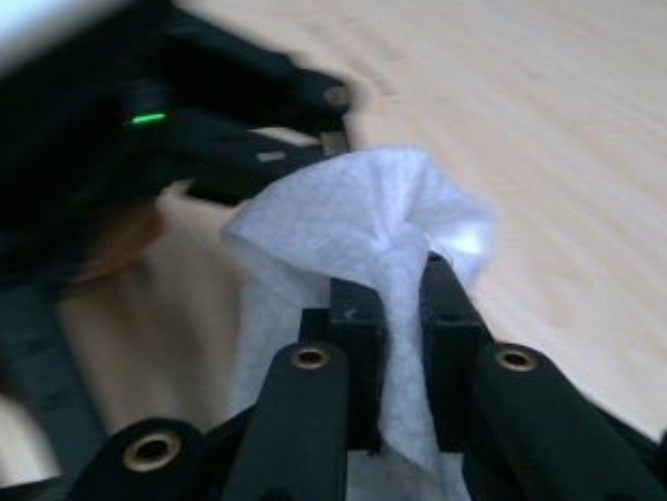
The depth of the point at <279, 299> is 4.5 inches.
The distance between the lens and the point at <456, 443> is 3.7 inches.
The camera is separated from the point at <514, 251> by 7.2 inches.
The actual distance between the point at <514, 251> and the point at <434, 111> is close to 3.7 inches.
Relative to the camera, the point at <434, 111> sits at a depth of 9.5 inches.
